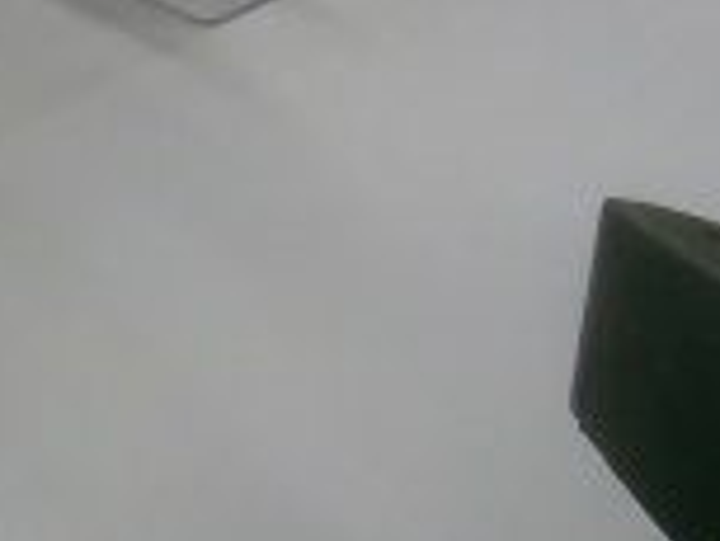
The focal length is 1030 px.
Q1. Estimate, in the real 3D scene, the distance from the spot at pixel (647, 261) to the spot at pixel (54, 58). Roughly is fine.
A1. 33 centimetres

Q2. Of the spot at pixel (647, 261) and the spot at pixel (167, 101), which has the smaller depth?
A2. the spot at pixel (647, 261)

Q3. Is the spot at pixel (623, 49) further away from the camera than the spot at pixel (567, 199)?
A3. yes

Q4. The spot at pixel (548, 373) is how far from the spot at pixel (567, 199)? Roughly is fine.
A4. 7 centimetres

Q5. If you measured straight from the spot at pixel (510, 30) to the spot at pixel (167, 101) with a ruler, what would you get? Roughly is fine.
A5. 13 centimetres

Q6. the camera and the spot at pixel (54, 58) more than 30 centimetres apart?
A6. yes

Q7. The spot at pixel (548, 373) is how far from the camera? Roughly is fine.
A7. 27 centimetres

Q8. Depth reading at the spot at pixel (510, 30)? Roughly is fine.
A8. 40 centimetres

